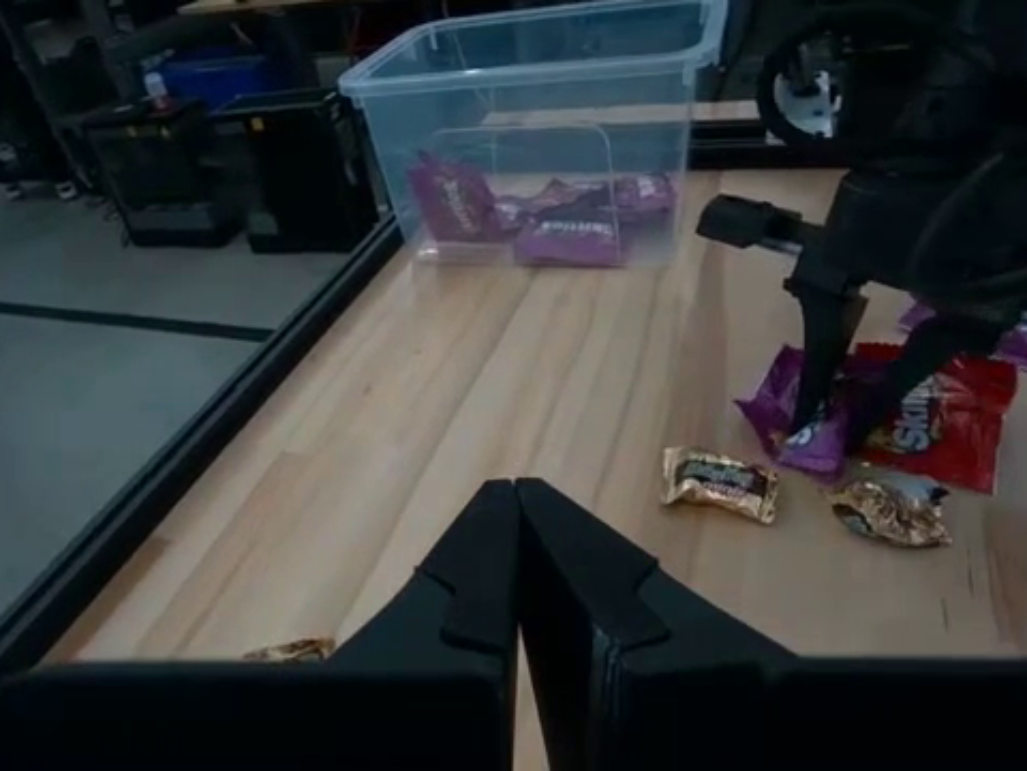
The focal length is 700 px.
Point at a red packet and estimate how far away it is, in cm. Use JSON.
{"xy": [936, 442], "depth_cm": 31.9}
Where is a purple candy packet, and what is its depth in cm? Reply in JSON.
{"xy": [807, 450], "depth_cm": 32.8}
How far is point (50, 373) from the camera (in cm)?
228.0
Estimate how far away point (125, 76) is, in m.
3.035
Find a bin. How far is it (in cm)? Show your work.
Position in the image: (527, 103)
Edges: (371, 132), (687, 132)
Size in pixels = 687 - 371 = 316 px
Physical size ≈ 21.9 cm
Distance = focal length * physical size / size in pixels = 700 * 21.9 / 316 = 48.5 cm
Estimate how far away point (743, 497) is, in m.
0.315
